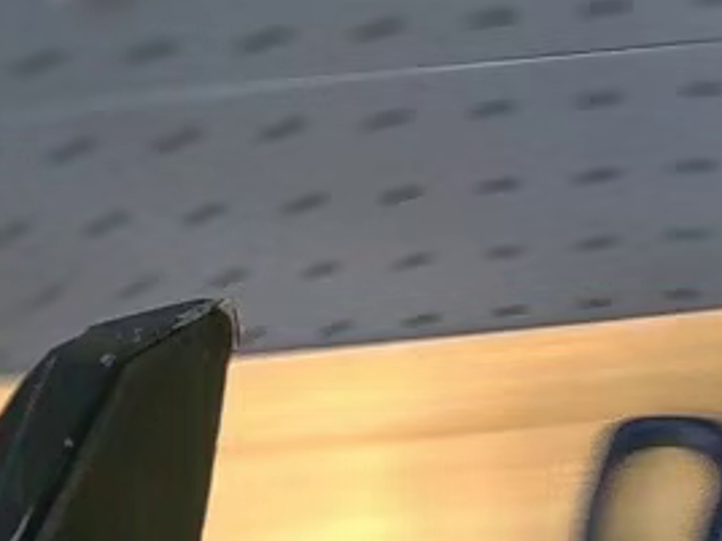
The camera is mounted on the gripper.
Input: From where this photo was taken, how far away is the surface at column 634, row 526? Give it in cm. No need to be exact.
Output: 25 cm
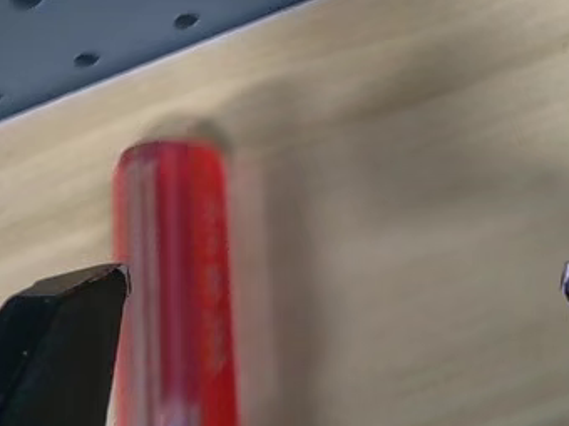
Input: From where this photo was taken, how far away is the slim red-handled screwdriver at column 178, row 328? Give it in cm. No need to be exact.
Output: 13 cm
